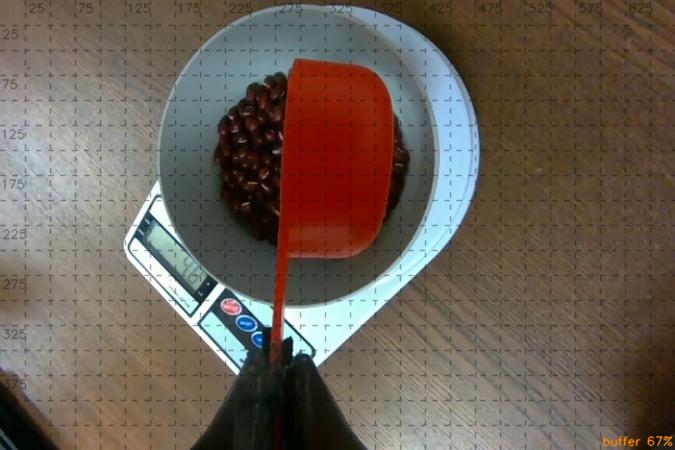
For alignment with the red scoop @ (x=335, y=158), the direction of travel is right.
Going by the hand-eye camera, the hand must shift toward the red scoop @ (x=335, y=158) up.
